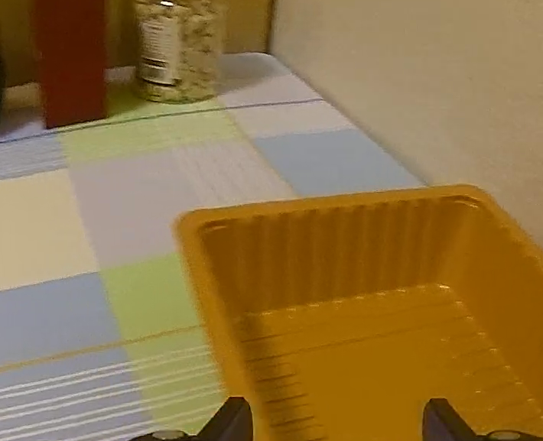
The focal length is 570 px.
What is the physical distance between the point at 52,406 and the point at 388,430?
184mm

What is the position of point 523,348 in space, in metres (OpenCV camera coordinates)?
(0.152, 0.076, 0.318)

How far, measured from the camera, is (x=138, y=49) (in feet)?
1.881

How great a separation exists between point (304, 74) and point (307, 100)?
0.067 meters

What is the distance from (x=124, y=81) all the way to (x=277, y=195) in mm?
272

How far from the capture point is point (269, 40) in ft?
2.411

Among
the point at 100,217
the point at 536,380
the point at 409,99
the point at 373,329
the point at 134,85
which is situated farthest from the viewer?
the point at 134,85

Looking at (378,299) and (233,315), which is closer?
(233,315)

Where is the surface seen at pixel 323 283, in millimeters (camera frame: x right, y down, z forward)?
(32, 39, 358)

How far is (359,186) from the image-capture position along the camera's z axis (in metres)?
0.490

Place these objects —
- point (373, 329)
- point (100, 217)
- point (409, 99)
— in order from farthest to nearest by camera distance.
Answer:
point (409, 99) > point (100, 217) > point (373, 329)

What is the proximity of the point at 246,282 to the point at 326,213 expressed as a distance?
63mm

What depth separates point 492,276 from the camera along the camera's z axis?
1.140ft

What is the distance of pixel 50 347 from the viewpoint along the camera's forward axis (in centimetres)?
31.9

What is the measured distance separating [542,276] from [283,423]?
0.174 metres

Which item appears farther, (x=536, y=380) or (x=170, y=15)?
(x=170, y=15)

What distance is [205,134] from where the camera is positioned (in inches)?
21.30

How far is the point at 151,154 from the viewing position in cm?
50.4

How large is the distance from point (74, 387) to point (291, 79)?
1.543ft

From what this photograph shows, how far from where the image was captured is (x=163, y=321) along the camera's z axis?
0.345 meters

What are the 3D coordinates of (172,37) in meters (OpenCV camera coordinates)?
(-0.102, -0.183, 0.549)

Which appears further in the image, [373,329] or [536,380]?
[373,329]

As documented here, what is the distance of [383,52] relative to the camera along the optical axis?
52.8 cm
